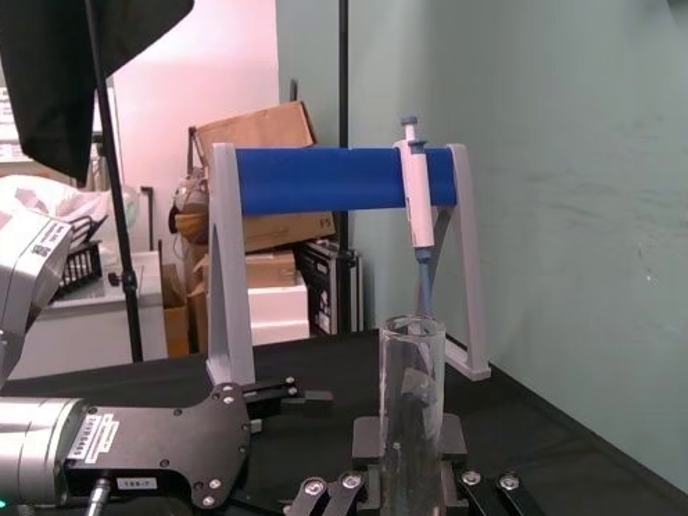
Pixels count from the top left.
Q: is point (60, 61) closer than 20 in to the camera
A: Nope
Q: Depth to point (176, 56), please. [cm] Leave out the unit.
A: 240.1
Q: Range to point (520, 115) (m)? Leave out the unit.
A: 0.993
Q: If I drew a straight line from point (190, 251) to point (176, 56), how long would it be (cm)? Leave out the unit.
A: 90.4
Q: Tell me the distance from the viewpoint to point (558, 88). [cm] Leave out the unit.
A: 89.5
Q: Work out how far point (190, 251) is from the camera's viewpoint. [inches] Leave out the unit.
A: 85.1
